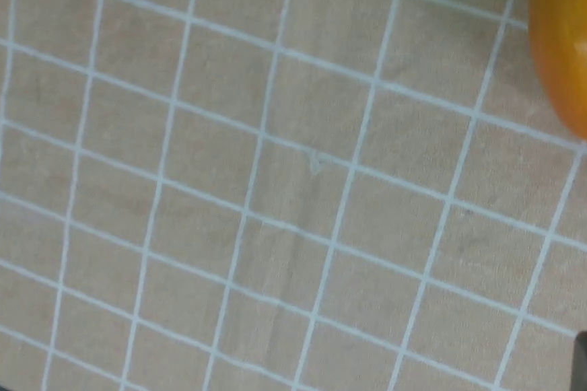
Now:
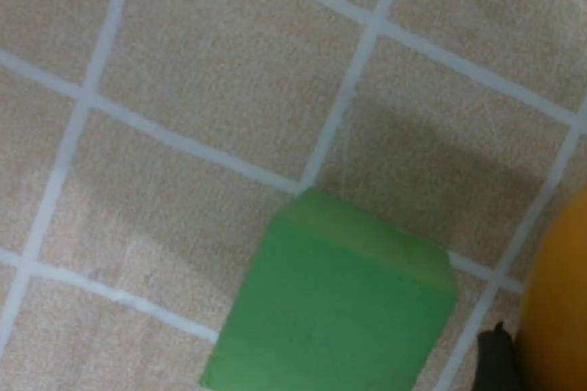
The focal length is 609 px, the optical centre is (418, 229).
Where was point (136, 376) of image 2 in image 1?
[351, 18]
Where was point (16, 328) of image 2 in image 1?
out of view
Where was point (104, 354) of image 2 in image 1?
[334, 8]
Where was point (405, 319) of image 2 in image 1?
out of view
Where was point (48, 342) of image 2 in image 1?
[307, 5]
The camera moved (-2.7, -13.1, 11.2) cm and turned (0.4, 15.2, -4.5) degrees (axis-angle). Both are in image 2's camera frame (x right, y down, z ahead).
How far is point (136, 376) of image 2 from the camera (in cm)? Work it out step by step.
Match in image 1: (351, 18)
Lens distortion: small
Corrected for the turn = (351, 18) rotated by (-0.4, -15.2, 4.5) degrees = (197, -2)
Disparity in y = -2 - 376 = -378 px
Pixels from centre = -2 - 229 = -231 px
Depth = (focal length * move down - pixels from centre * move ahead) / disparity = (609 * (-13.1) - (-231) * 11.2) / (-378) = (-7977.9 - (-2587.2)) / (-378) = -5390.7 / (-378) = 14.3 cm
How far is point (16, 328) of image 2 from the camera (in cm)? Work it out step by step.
Match in image 1: out of view, so can't triangulate
Depth ≈ 14.0 cm
